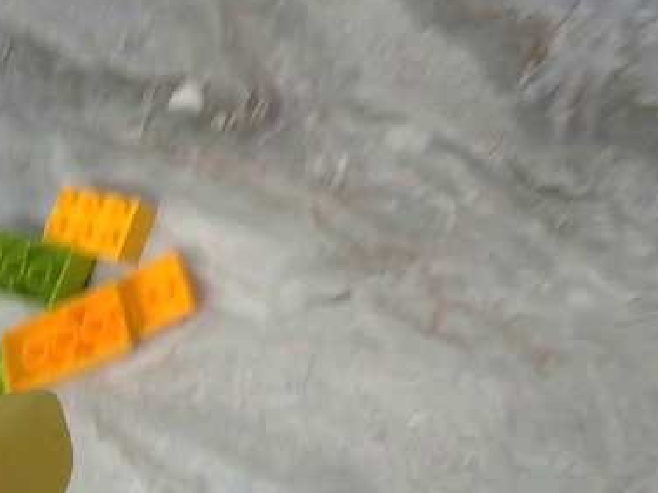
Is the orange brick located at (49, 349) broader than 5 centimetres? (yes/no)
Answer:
no
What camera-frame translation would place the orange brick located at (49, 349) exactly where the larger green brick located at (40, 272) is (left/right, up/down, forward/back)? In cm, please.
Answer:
left: 1.4 centimetres, up: 3.4 centimetres and forward: 1.9 centimetres
